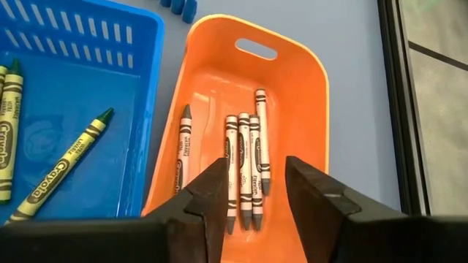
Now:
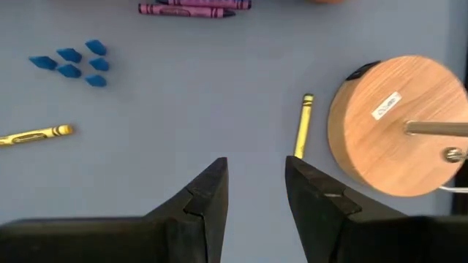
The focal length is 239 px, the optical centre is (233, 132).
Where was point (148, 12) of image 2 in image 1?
out of view
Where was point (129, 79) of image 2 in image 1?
out of view
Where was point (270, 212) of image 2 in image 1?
out of view
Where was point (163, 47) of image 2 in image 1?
out of view
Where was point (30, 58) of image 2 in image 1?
out of view
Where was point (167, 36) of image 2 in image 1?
out of view
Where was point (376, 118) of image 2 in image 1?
out of view
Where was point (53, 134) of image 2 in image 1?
out of view
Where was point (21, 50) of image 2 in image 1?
out of view
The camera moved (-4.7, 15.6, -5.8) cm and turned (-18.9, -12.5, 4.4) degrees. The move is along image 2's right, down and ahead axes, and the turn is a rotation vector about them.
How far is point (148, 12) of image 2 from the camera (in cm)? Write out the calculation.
Match in image 1: out of view, so can't triangulate
Estimated depth ≈ 22.4 cm
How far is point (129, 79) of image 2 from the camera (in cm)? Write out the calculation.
Match in image 1: out of view, so can't triangulate
Estimated depth ≈ 22.7 cm
